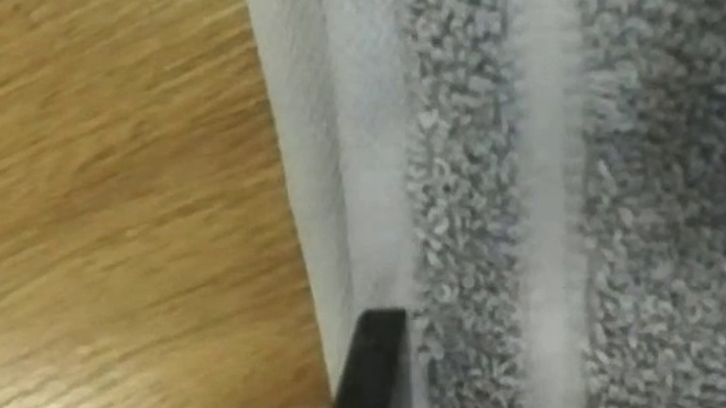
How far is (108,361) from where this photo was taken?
0.19m

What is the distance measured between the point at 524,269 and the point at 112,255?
0.07m

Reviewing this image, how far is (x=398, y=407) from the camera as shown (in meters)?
0.13

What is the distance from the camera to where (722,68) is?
150 mm

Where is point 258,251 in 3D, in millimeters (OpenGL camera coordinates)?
(-18, -8, -182)

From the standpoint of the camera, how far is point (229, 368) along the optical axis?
0.617 ft

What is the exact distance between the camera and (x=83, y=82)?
0.18m

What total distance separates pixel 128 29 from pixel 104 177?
0.03 meters

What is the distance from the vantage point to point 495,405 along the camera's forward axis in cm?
16.9

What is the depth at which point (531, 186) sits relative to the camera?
0.526 feet

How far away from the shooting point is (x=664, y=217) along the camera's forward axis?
6.18 inches

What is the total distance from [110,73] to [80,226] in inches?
1.10

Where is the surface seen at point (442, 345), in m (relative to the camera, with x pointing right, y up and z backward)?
(0.013, -0.024, -0.168)

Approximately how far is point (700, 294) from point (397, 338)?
0.170 ft

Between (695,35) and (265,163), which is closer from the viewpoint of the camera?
(695,35)

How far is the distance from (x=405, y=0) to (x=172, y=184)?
0.05m

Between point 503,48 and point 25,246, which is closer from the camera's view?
point 503,48

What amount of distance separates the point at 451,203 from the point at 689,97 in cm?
4.1

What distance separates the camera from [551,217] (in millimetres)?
161

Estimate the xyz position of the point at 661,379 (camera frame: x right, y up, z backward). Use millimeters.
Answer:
(50, -29, -163)
